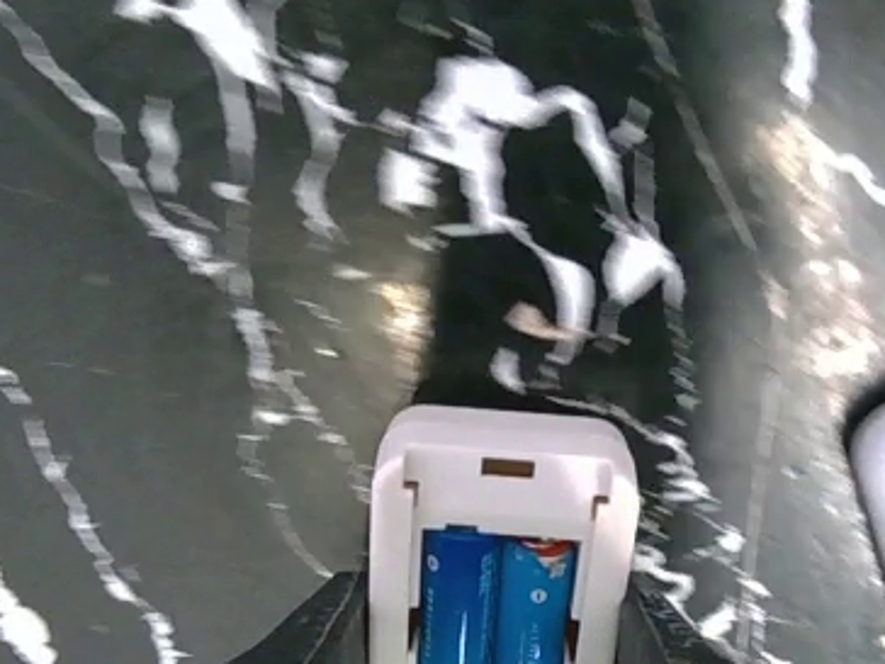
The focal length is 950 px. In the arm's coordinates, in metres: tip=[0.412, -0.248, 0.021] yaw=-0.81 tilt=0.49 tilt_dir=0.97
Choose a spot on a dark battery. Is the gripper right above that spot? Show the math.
Dark battery: pixel (458, 558)
Spot straight below the gripper: (489, 586)
Offset right in the image ≈ -0.002 m
Offset up in the image ≈ 0.013 m
Image right, in the arm's axes = (cos(yaw), sin(yaw)) = (cos(-0.81), sin(-0.81)) = (0.689, -0.724)
Image up, in the arm's axes = (-sin(yaw), cos(yaw)) = (0.724, 0.689)
Move = offset right × image right + offset up × image up = -0.002 × (0.689, -0.724) + 0.013 × (0.724, 0.689) = (0.008, 0.010) m
Target = tip + move = (0.412, -0.248) + (0.008, 0.010) = (0.420, -0.238) m
Distance to move = √(0.008² + 0.010²) = 0.013 m
Lined up (within 0.02 m)? 0.013 < 0.02, so yes
